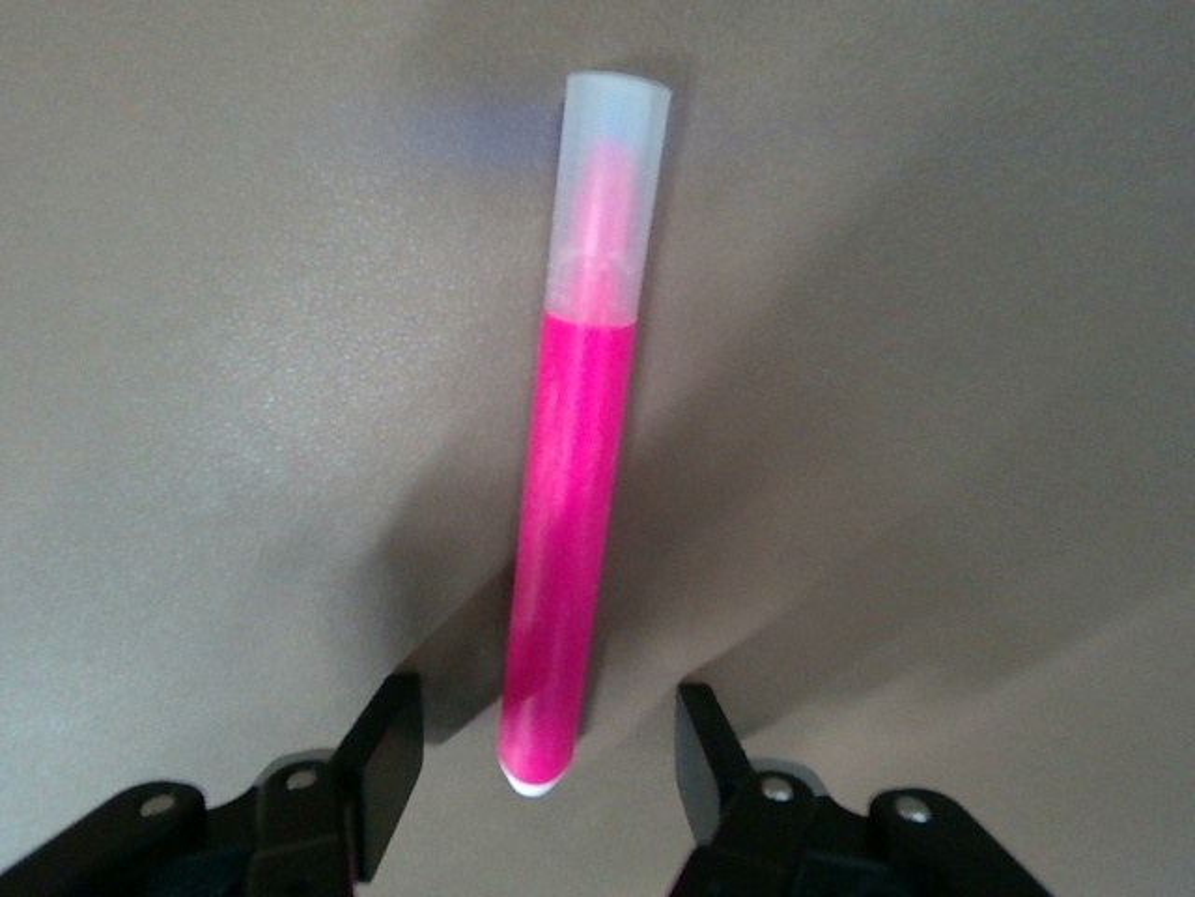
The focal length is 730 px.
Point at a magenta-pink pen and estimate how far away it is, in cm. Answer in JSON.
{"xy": [617, 113], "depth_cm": 10.5}
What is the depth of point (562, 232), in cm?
11.4
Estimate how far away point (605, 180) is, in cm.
10.8
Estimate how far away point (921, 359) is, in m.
0.125
